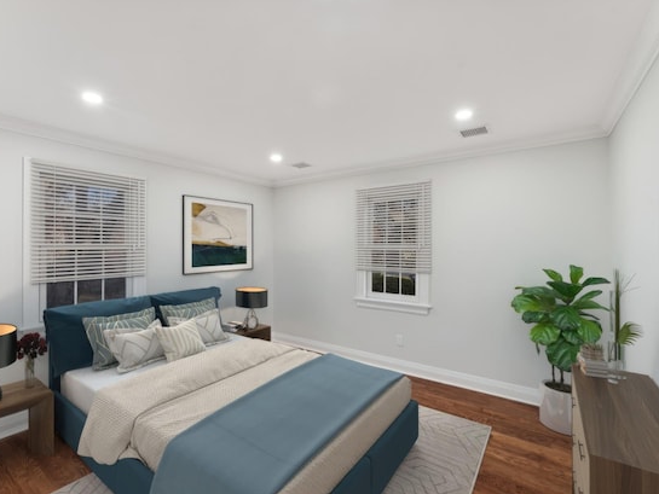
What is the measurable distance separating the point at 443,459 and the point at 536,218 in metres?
2.36

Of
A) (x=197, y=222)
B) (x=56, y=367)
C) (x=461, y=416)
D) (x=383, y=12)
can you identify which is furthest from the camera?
(x=197, y=222)

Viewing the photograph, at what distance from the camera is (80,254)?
3045mm

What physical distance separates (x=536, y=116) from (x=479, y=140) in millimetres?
607

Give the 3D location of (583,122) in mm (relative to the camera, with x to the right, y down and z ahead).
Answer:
(2108, -1039, 2919)

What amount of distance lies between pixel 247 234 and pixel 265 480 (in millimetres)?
3677

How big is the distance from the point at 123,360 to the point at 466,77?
322cm

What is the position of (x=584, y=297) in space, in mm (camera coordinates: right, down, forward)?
(2055, 413, 2816)

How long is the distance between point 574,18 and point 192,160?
3.58m

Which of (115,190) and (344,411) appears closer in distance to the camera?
(344,411)

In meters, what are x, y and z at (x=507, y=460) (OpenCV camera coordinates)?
(1.30, 1.57, 2.51)

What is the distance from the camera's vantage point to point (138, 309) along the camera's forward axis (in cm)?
312

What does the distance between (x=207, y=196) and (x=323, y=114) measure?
2225mm

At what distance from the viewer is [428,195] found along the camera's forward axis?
3934 mm

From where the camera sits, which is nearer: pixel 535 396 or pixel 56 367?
pixel 56 367

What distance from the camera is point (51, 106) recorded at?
2378 millimetres

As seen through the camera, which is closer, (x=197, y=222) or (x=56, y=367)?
(x=56, y=367)

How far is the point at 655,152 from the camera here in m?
1.91

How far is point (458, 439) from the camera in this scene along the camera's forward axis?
9.06 feet

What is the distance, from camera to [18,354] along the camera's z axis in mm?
2385

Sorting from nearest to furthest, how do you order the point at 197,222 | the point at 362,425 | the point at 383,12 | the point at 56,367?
the point at 383,12, the point at 362,425, the point at 56,367, the point at 197,222

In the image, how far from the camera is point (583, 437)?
1.47 m

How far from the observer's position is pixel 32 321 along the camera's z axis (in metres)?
2.73
